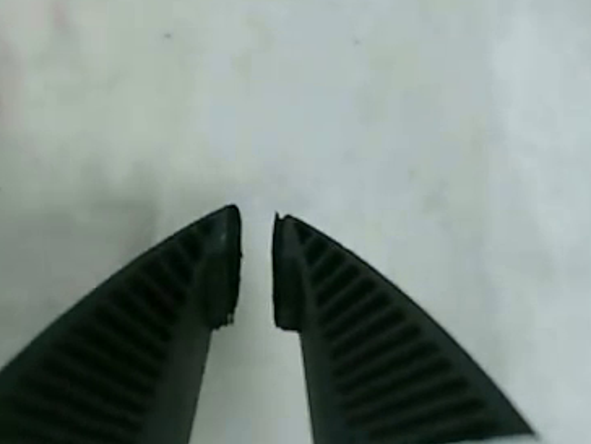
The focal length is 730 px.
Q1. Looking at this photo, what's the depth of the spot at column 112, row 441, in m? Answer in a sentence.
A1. From the viewpoint of this photo, the spot at column 112, row 441 is 0.093 meters away.

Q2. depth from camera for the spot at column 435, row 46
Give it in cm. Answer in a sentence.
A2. Measured from the camera, the spot at column 435, row 46 is 15.4 centimeters away.

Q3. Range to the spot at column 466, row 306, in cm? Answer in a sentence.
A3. In camera coordinates, the spot at column 466, row 306 has a depth of 15.4 centimeters.

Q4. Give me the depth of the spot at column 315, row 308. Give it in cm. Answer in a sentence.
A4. The camera sees the spot at column 315, row 308 at a depth of 10.9 centimeters.

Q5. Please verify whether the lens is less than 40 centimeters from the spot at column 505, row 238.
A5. yes

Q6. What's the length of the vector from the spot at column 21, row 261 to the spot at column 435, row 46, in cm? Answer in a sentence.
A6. The vector from the spot at column 21, row 261 to the spot at column 435, row 46 has a length of 9.6 centimeters.

